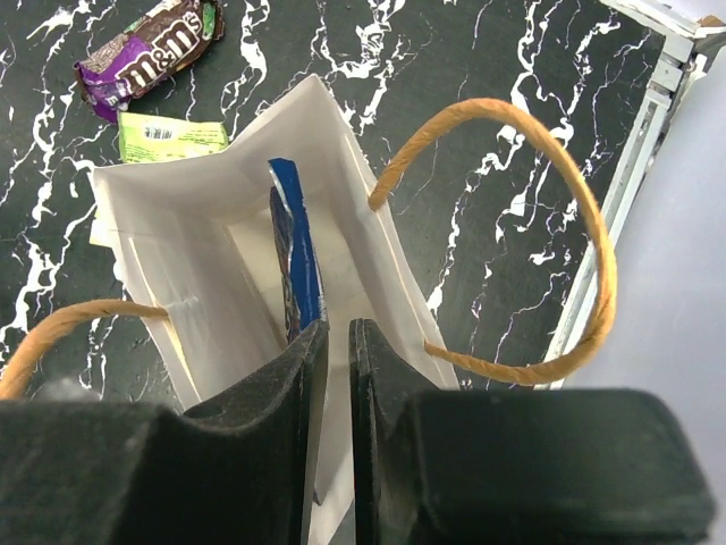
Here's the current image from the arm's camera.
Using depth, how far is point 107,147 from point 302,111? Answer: approximately 24.4 centimeters
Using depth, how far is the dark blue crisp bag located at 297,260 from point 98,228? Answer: approximately 21.6 centimeters
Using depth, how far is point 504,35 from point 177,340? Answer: approximately 36.2 centimeters
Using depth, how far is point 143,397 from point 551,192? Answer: approximately 36.9 centimeters
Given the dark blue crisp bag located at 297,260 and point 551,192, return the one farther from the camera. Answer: point 551,192
